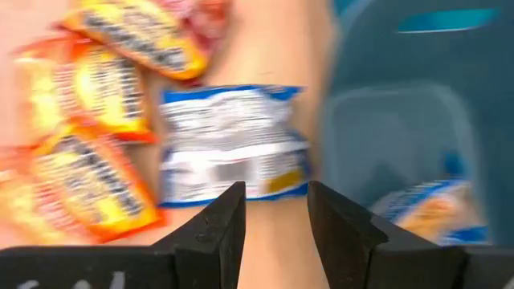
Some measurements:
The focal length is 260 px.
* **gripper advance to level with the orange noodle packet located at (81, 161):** 81 millimetres
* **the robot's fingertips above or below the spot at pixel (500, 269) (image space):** above
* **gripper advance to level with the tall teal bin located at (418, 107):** 161 millimetres
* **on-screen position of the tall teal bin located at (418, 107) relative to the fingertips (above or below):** above
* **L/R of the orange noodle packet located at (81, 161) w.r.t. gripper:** left
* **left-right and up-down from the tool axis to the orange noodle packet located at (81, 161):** 142 millimetres left; 24 millimetres down
